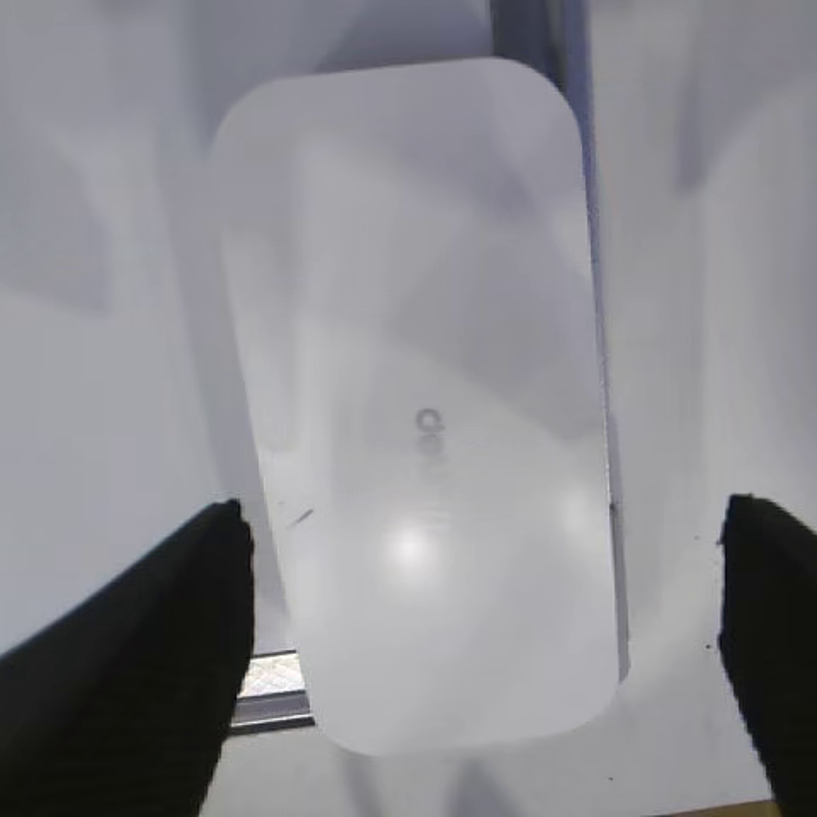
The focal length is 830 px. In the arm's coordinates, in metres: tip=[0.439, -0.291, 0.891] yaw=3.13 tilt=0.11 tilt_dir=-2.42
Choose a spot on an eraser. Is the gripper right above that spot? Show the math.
Eraser: pixel (421, 399)
Spot straight below the gripper: (467, 454)
Gap right in the image ≈ -0.008 m
Gap up in the image ≈ 0.010 m
Image right, in the arm's axes = (cos(yaw), sin(yaw)) = (cos(3.13), sin(3.13)) = (-1.000, 0.012)
Image up, in the arm's axes = (-sin(yaw), cos(yaw)) = (-0.012, -1.000)
Move = gap right × image right + gap up × image up = -0.008 × (-1.000, 0.012) + 0.010 × (-0.012, -1.000) = (0.008, -0.010) m
Target = tip + move = (0.439, -0.291) + (0.008, -0.010) = (0.447, -0.301) m
Distance to move = √(0.008² + (-0.010)²) = 0.013 m
Lined up (within 0.02 m)? 0.013 < 0.02, so yes
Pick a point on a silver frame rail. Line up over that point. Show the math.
Silver frame rail: pixel (533, 31)
Spot straight below the gripper: (467, 454)
Gap right in the image ≈ 0.017 m
Gap up in the image ≈ 0.073 m
Image right, in the arm's axes = (cos(yaw), sin(yaw)) = (cos(3.13), sin(3.13)) = (-1.000, 0.012)
Image up, in the arm's axes = (-sin(yaw), cos(yaw)) = (-0.012, -1.000)
Move = gap right × image right + gap up × image up = 0.017 × (-1.000, 0.012) + 0.073 × (-0.012, -1.000) = (-0.018, -0.073) m
Target = tip + move = (0.439, -0.291) + (-0.018, -0.073) = (0.421, -0.364) m
Distance to move = √((-0.018)² + (-0.073)²) = 0.075 m
Lined up before the move (within 0.02 m)? 0.075 ≥ 0.02, so no
